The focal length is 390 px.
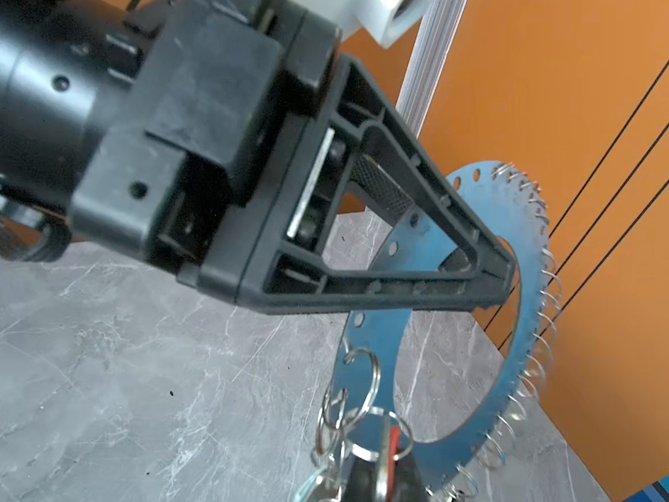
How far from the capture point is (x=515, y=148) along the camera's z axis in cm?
54.6

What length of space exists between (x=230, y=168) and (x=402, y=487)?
0.072m

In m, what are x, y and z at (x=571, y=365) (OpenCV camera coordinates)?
(0.332, 0.150, 0.507)

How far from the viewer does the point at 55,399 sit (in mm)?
456

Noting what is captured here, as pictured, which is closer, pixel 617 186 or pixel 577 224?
pixel 617 186

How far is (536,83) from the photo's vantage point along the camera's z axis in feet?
1.647

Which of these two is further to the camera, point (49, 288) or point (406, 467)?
point (49, 288)

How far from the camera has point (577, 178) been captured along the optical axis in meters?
0.469

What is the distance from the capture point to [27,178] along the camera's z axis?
0.102m

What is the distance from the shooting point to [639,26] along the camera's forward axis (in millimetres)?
385

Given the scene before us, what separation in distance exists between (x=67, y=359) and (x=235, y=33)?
0.513 meters

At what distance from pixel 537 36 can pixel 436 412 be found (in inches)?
19.63

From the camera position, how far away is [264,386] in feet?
1.658

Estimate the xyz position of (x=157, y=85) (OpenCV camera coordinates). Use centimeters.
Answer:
(-3.6, -3.2, 8.6)

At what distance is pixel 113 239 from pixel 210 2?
0.051 metres

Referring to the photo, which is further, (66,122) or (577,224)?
(577,224)

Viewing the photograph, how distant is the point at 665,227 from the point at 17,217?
1.721ft

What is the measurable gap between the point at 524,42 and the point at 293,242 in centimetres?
56.6

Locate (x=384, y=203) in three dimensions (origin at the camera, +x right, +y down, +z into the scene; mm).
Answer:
(20, -17, 148)

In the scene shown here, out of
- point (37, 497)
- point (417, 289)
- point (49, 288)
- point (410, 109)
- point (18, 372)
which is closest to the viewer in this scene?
point (417, 289)

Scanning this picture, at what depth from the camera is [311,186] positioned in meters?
0.100

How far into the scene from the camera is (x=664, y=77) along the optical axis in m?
0.370

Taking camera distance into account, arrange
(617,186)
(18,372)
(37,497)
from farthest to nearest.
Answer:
(18,372) > (617,186) > (37,497)
